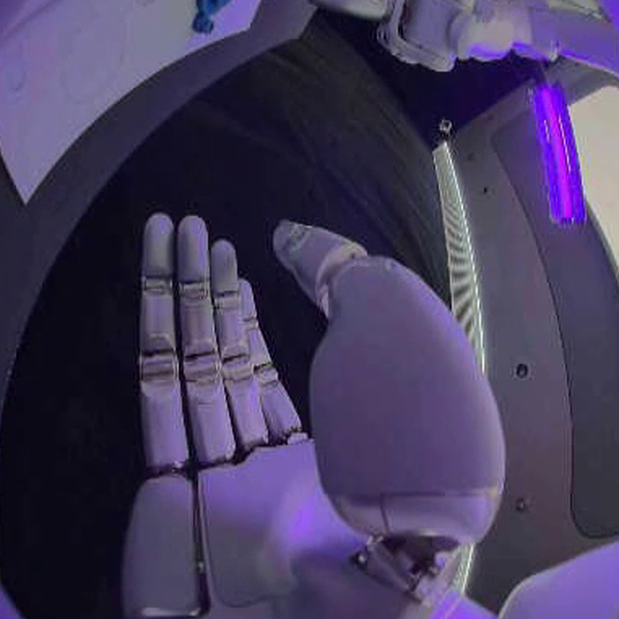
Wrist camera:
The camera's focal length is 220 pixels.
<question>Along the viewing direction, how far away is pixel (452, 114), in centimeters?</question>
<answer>183.1</answer>
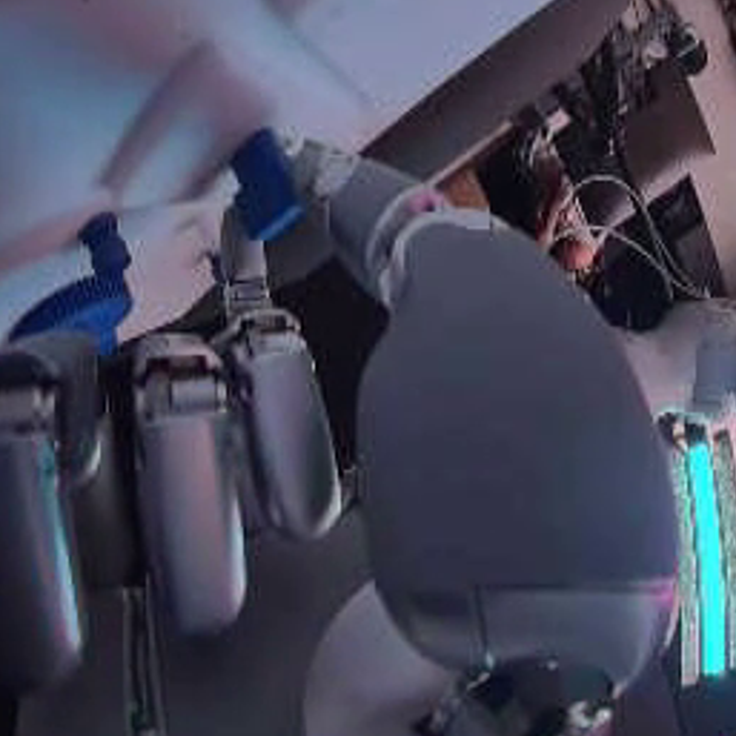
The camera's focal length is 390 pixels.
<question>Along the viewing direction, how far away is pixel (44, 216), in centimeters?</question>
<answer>8.3</answer>
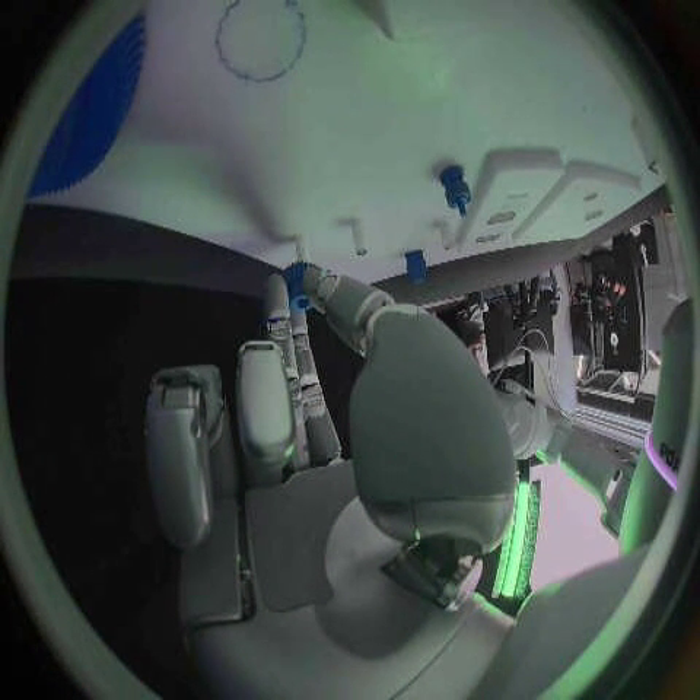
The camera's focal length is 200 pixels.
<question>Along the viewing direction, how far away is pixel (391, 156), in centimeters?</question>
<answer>7.3</answer>
